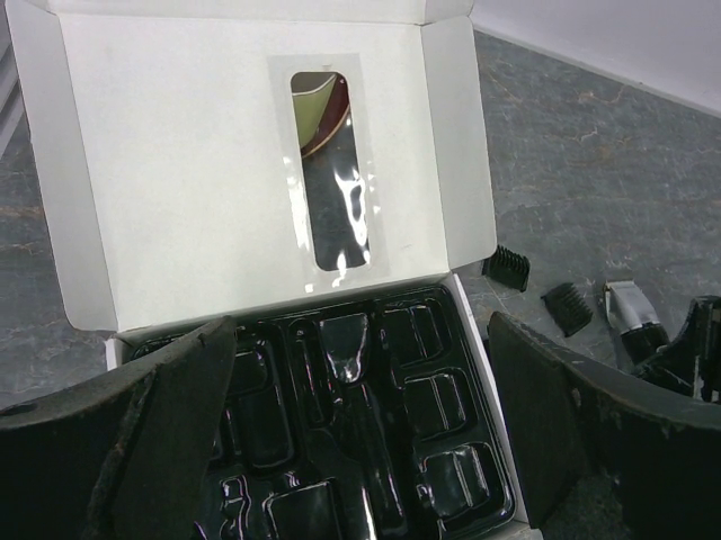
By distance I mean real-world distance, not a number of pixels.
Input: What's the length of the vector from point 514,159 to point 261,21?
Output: 33.2 cm
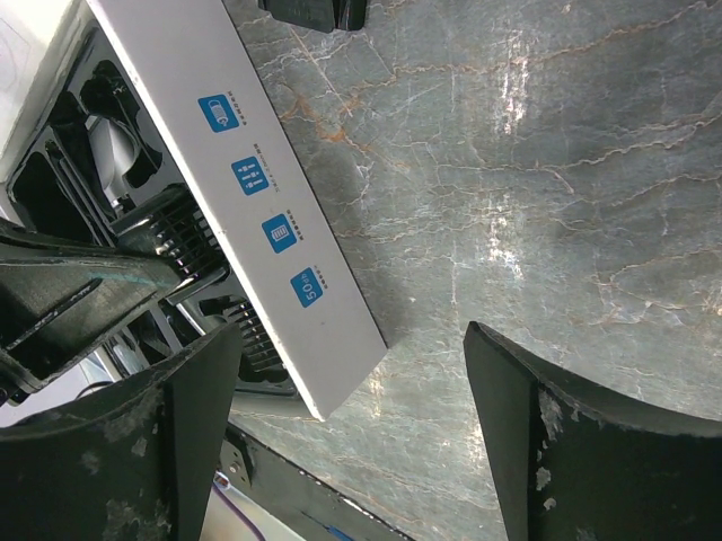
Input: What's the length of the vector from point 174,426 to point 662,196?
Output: 15.5 cm
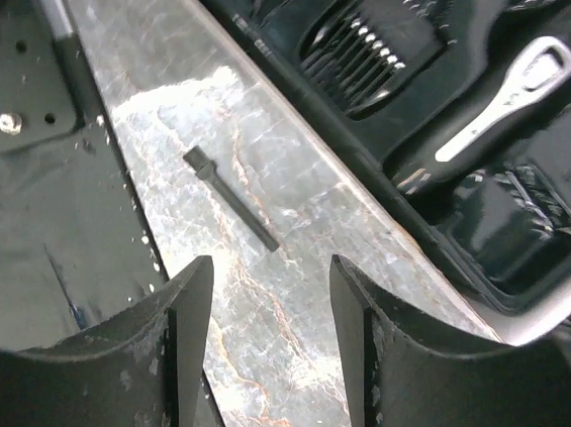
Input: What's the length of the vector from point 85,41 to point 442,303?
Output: 27.4 cm
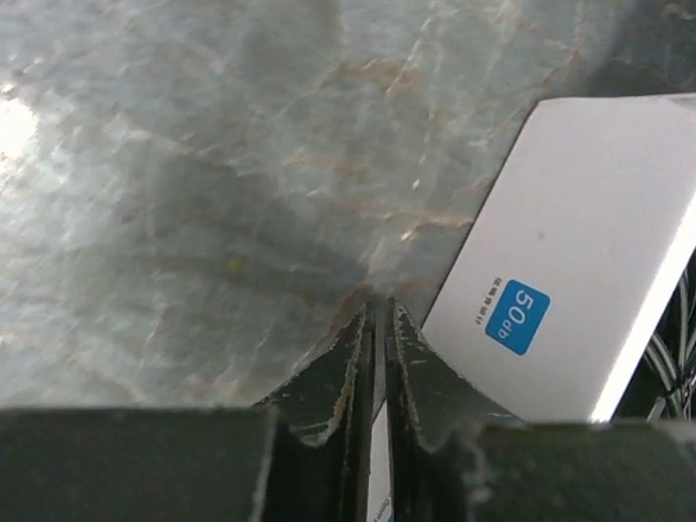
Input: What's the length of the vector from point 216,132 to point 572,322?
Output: 9.1 cm
